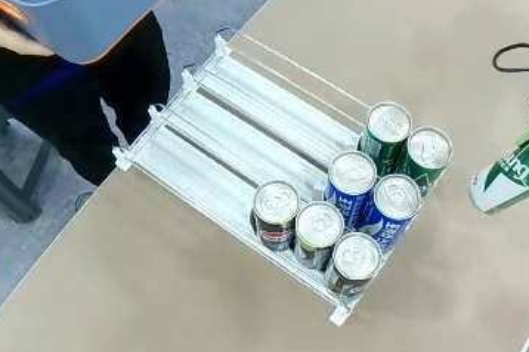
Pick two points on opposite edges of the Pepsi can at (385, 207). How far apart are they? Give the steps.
Real size ≈ 4.5 cm
Edges: (372, 198), (408, 223)
Apparent size = sqrt((408 - 372)^2 + (223 - 198)^2) = 44 px
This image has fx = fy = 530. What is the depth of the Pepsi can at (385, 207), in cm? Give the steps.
Distance = focal length * real size / apparent size = 530 * 4.5 / 44 = 54.2 cm
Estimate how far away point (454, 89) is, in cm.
73.8
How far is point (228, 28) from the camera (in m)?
1.92
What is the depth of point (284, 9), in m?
0.80
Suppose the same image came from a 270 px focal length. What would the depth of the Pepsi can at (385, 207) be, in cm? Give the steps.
Distance = focal length * real size / apparent size = 270 * 4.5 / 44 = 27.6 cm
